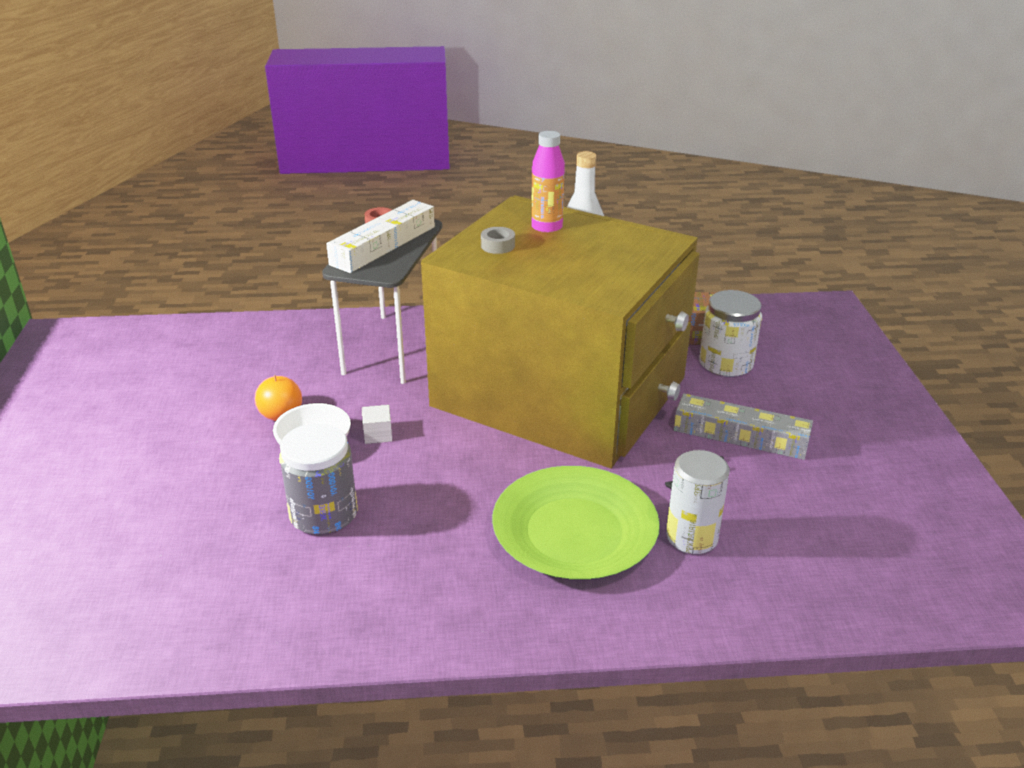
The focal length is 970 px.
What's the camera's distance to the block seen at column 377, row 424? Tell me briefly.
Depth: 1.41 meters.
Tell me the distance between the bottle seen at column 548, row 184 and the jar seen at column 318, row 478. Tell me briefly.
Approximately 0.54 meters.
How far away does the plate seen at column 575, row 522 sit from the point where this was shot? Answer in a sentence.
That's 1.28 meters.
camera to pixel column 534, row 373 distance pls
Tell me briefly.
Around 1.36 meters.
